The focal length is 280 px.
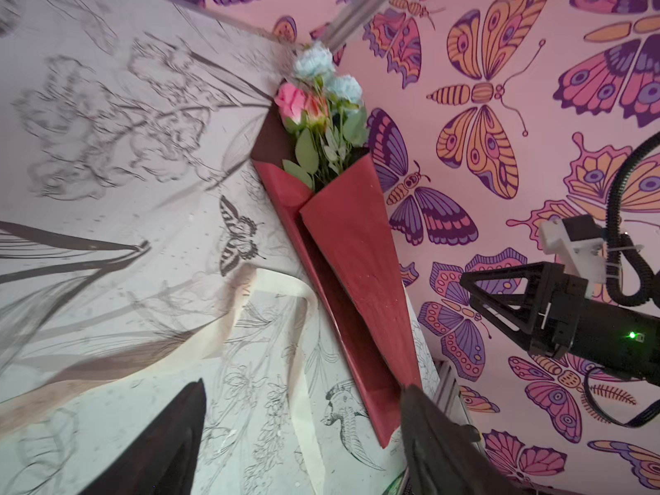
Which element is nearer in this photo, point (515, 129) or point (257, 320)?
point (257, 320)

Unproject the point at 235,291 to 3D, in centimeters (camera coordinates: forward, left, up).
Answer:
(30.4, 10.8, -4.6)

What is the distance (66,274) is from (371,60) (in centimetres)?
62.9

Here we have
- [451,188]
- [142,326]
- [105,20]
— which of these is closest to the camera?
[142,326]

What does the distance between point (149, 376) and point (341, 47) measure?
2.217ft

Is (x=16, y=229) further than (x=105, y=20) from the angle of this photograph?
No

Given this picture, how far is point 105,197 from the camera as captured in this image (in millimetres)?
227

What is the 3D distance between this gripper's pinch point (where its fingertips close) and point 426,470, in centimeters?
4.1

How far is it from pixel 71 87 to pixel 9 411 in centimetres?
24.6

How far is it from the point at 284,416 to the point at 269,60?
504 millimetres

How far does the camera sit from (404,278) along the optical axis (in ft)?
2.256

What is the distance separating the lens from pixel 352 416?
0.400 m

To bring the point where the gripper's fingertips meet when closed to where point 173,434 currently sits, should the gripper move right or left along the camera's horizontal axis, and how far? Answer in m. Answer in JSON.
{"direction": "left", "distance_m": 0.033}

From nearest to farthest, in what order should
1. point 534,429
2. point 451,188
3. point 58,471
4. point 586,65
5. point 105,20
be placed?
point 58,471 < point 105,20 < point 586,65 < point 451,188 < point 534,429

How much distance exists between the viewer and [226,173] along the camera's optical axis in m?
0.334

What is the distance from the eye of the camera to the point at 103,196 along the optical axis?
0.226 meters

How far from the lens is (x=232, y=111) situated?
36.7 centimetres

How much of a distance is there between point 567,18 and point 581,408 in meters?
0.613

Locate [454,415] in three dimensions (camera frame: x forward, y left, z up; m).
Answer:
(0.632, -0.262, -0.334)

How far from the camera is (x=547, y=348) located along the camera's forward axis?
32.5cm

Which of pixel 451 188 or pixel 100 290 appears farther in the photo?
pixel 451 188

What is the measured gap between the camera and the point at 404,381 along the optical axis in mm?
429

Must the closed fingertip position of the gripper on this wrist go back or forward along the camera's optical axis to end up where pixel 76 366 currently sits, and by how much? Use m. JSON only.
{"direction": "forward", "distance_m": 0.094}

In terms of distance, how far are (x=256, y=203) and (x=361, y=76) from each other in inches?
16.63

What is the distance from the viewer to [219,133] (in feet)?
1.123

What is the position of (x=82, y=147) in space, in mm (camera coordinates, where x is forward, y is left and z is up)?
(222, 219, 83)

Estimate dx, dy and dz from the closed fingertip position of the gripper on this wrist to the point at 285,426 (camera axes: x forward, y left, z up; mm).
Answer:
(217, 41, -139)
